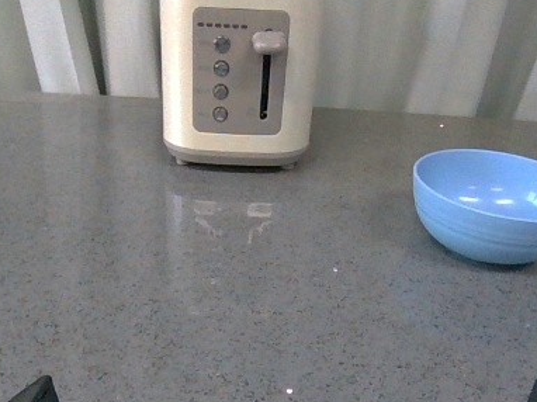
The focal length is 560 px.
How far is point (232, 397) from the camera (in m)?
0.30
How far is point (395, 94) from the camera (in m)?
0.78
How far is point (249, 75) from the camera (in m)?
0.51
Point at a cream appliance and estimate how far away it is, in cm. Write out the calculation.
Position in the image: (239, 14)
Edge pixels: (162, 57), (317, 62)
Span in pixels = √((317 − 162)² + (62 − 57)²) = 155 px
Physical span ≈ 14.2 cm
Depth = focal length × physical span ÷ span in pixels = 560 × 14.2 ÷ 155 = 51.3 cm
